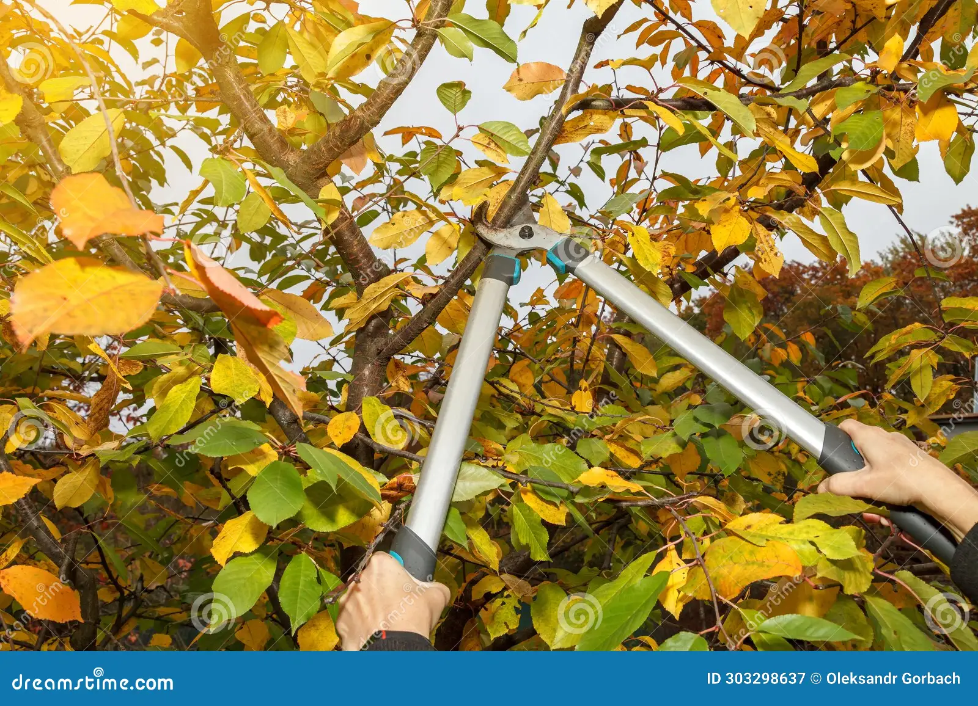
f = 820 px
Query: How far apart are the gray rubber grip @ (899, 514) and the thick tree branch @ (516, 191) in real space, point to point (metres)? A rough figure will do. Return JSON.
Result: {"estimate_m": 0.50}
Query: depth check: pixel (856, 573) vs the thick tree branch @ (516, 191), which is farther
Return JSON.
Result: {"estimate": "thick tree branch @ (516, 191)"}
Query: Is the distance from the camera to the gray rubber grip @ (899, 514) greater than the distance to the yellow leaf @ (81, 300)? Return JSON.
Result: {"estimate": true}
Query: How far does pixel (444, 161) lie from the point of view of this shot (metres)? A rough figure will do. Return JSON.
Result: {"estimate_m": 1.02}
